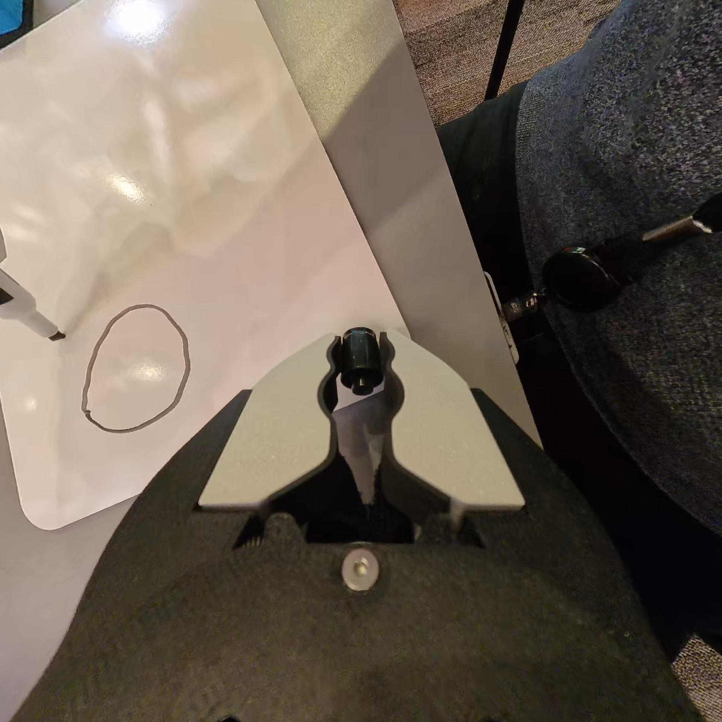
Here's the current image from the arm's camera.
The surface at (354, 101) appears at a camera distance of 16.6 cm.
Seen from the camera, the surface at (422, 202) lies further off than the surface at (489, 629) by about 11.1 cm.
Of the surface at (442, 234) and the surface at (84, 258), nearest the camera position is the surface at (442, 234).
The estimated depth of the surface at (44, 495) from the camera is 16.6 cm.
The depth at the surface at (65, 181) is 19.1 cm.
From the surface at (422, 202) to the surface at (489, 629) it is 16.3 cm.
